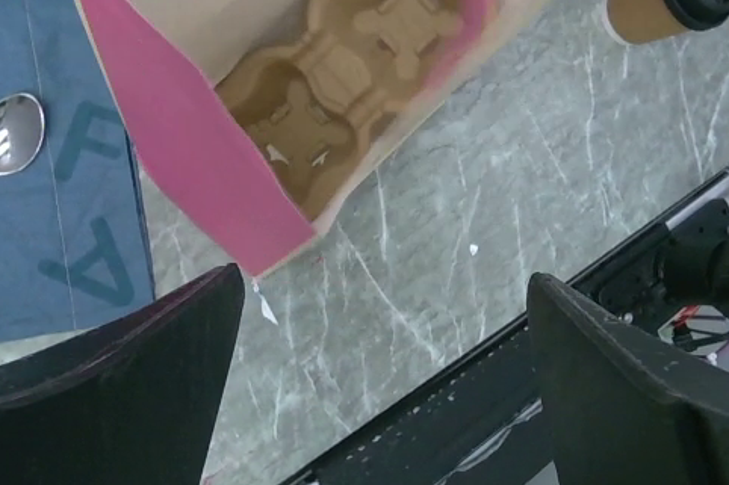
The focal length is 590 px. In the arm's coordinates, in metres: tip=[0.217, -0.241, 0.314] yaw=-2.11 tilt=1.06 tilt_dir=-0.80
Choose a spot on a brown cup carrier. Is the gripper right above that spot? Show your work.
Brown cup carrier: at (312, 98)
Where the gripper would land: (221, 282)
Offset right in the image ~ 0.042 m
Offset up in the image ~ 0.119 m
Image right, in the arm's axes = (cos(yaw), sin(yaw)) = (cos(-2.11), sin(-2.11)) = (-0.513, -0.858)
Image up, in the arm's axes = (-sin(yaw), cos(yaw)) = (0.858, -0.513)
Move = offset right * image right + offset up * image up = 0.042 * (-0.513, -0.858) + 0.119 * (0.858, -0.513) = (0.081, -0.097) m
Target = tip + move = (0.217, -0.241) + (0.081, -0.097) = (0.298, -0.338) m
Distance to move = sqrt(0.081**2 + (-0.097)**2) = 0.126 m
Lined up (within 0.02 m)? 0.126 >= 0.02, so no
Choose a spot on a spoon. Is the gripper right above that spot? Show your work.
Spoon: at (9, 129)
Where the gripper would land: (221, 282)
Offset right in the image ~ -0.134 m
Offset up in the image ~ 0.091 m
Image right, in the arm's axes = (cos(yaw), sin(yaw)) = (cos(-2.11), sin(-2.11)) = (-0.513, -0.858)
Image up, in the arm's axes = (-sin(yaw), cos(yaw)) = (0.858, -0.513)
Move = offset right * image right + offset up * image up = -0.134 * (-0.513, -0.858) + 0.091 * (0.858, -0.513) = (0.147, 0.068) m
Target = tip + move = (0.217, -0.241) + (0.147, 0.068) = (0.364, -0.173) m
Distance to move = sqrt(0.147**2 + 0.068**2) = 0.162 m
Lined up (within 0.02 m)? 0.162 >= 0.02, so no
